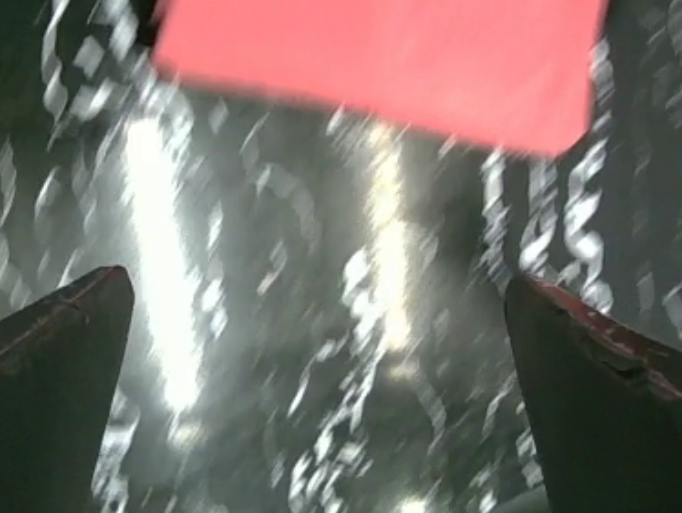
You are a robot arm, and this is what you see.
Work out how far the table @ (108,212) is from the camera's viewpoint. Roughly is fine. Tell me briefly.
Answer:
Estimated at 0.35 m.
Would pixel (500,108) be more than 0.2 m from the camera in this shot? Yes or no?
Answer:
Yes.
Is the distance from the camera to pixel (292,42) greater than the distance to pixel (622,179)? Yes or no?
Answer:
No.
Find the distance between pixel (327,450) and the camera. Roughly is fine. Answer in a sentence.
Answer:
It's 0.44 m away.
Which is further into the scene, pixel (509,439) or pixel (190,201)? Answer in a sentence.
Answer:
Pixel (509,439) is the farther one.
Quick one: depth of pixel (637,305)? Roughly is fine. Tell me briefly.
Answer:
0.53 m.
